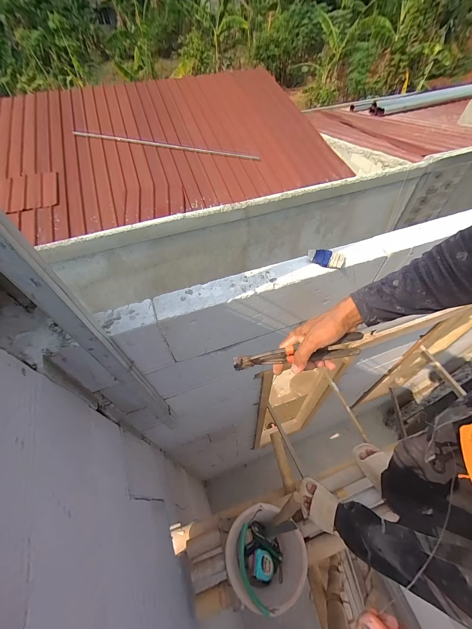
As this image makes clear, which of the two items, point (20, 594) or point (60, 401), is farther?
point (60, 401)

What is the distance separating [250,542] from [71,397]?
0.840m

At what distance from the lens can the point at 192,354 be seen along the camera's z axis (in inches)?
28.20

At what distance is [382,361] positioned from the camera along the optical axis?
1557 mm

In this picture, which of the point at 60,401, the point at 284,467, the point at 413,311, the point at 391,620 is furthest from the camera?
the point at 284,467

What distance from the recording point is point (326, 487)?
1.081m

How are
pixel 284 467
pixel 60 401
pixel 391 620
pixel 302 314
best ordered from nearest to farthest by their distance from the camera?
pixel 391 620, pixel 60 401, pixel 302 314, pixel 284 467

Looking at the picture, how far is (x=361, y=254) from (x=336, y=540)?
105.6 cm

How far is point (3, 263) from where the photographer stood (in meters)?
0.312

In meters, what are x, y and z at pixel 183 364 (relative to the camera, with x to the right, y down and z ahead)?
(-0.149, 0.141, 0.734)

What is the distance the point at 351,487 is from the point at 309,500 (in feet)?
0.663

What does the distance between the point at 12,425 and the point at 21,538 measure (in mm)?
143

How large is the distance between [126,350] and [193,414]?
0.594 m

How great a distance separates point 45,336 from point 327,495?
112.7 centimetres

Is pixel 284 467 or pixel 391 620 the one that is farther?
pixel 284 467

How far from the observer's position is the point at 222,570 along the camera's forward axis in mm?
938

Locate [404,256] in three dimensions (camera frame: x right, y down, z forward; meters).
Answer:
(0.454, -0.155, 0.695)

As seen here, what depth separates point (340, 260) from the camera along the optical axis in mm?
635

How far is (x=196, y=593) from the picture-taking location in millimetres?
892

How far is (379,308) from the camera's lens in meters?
0.392

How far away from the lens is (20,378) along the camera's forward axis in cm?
43.1

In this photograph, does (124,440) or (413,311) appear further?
(124,440)

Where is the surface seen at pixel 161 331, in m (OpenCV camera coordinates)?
(-0.169, 0.039, 0.583)
